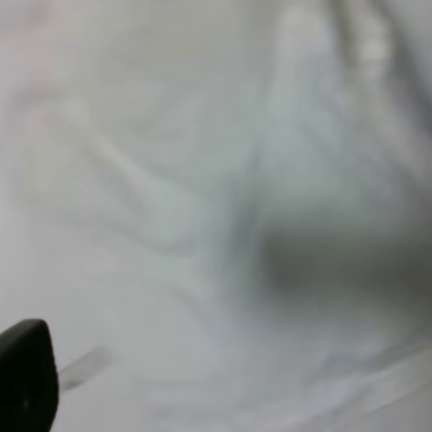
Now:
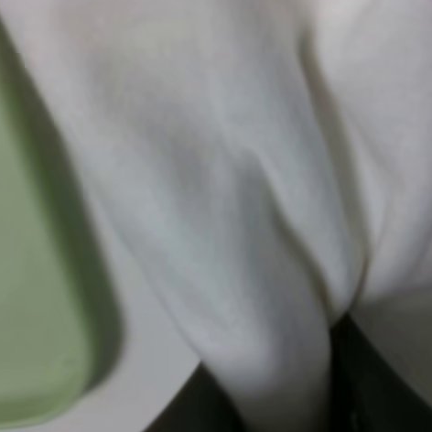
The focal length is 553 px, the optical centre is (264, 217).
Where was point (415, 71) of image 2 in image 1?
out of view
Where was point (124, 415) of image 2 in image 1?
out of view
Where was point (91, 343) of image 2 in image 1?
out of view
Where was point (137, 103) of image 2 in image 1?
out of view
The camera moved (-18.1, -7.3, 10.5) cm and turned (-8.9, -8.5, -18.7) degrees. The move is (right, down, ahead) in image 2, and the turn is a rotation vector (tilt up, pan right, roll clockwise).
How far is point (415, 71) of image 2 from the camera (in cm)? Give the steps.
Same point in image 1: out of view, so can't triangulate
Estimated depth ≈ 11.4 cm
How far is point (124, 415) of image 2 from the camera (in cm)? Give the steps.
Same point in image 1: out of view, so can't triangulate
Estimated depth ≈ 20.0 cm
